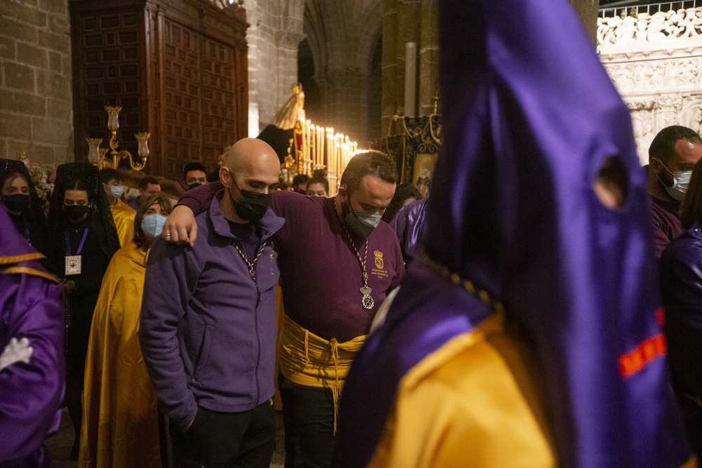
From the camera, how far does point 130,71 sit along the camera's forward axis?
9.55 m

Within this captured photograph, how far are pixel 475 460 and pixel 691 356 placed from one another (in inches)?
65.0

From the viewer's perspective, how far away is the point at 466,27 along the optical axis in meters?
0.70

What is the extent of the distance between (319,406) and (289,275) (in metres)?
0.69

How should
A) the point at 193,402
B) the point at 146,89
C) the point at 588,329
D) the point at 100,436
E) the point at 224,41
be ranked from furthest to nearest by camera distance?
1. the point at 224,41
2. the point at 146,89
3. the point at 100,436
4. the point at 193,402
5. the point at 588,329

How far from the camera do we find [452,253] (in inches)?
28.5

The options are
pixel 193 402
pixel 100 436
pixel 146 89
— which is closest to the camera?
pixel 193 402

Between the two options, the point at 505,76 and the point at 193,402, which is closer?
the point at 505,76

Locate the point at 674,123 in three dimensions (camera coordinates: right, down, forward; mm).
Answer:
(6020, -2065, 9891)

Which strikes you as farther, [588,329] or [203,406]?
[203,406]

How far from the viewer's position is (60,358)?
1.79 metres

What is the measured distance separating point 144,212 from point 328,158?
5771 millimetres

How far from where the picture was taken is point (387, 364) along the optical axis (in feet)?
2.27

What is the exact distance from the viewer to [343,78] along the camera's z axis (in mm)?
22750

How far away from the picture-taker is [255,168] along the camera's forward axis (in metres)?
2.54

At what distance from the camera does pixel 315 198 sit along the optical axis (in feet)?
9.95

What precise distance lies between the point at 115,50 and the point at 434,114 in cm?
611

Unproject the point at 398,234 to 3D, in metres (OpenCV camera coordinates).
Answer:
(0.42, 0.01, 4.72)

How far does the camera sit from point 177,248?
7.65 feet

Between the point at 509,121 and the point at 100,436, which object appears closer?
the point at 509,121

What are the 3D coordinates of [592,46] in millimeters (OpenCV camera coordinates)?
(322, -250, 707)

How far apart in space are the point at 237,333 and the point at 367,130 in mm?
22250

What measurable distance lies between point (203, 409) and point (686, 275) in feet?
6.59
